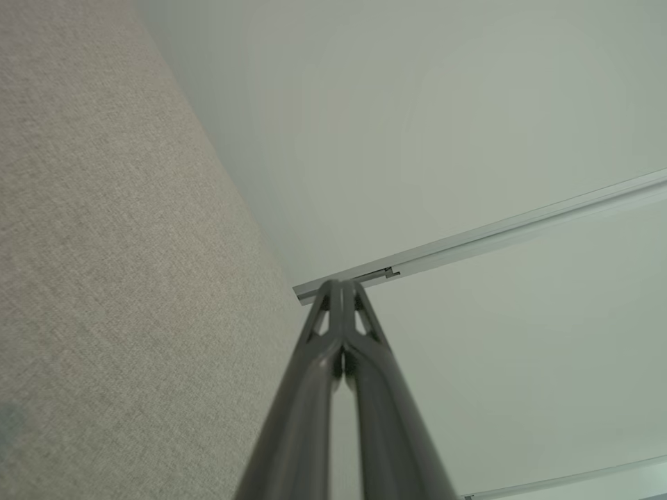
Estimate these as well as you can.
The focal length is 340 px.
<question>For the surface at (30, 480) and the surface at (597, 198), whose distance to the camera is larger?</question>
<answer>the surface at (597, 198)</answer>
<question>Need depth of the surface at (587, 317) from the camera. (Unit: inches)</question>
<answer>32.7 inches</answer>
<question>Estimate the distance from the camera to the surface at (460, 429). (Unit: inches)</question>
<answer>40.9 inches</answer>
<question>distance from camera to the surface at (556, 143) in inches?</question>
<answer>25.4 inches</answer>
<question>Okay, the surface at (656, 397) versus the surface at (538, 234): which one's closer to the camera?</question>
<answer>the surface at (538, 234)</answer>
